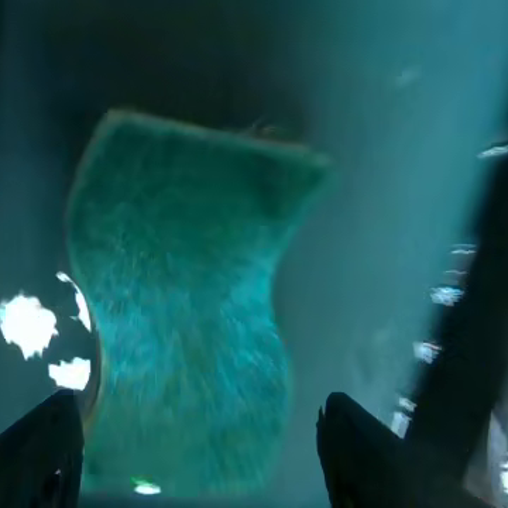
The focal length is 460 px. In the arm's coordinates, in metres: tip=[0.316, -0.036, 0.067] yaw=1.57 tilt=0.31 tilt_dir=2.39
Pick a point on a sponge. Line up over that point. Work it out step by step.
Sponge: pixel (185, 311)
Spot straight below the gripper: (167, 334)
Gap right in the picture ≈ 0.006 m
Gap up in the picture ≈ 0.007 m
Picture right, in the arm's axes = (cos(yaw), sin(yaw)) = (cos(1.57), sin(1.57)) = (0.001, 1.000)
Picture up, in the arm's axes = (-sin(yaw), cos(yaw)) = (-1.000, 0.001)
Move = gap right * picture right + gap up * picture up = 0.006 * (0.001, 1.000) + 0.007 * (-1.000, 0.001) = (-0.007, 0.006) m
Goal = tip + move = (0.316, -0.036) + (-0.007, 0.006) = (0.309, -0.030) m
Distance to move = sqrt((-0.007)^2 + 0.006^2) = 0.009 m
Lined up to begin with (within 0.02 m)? 0.009 < 0.02, so yes
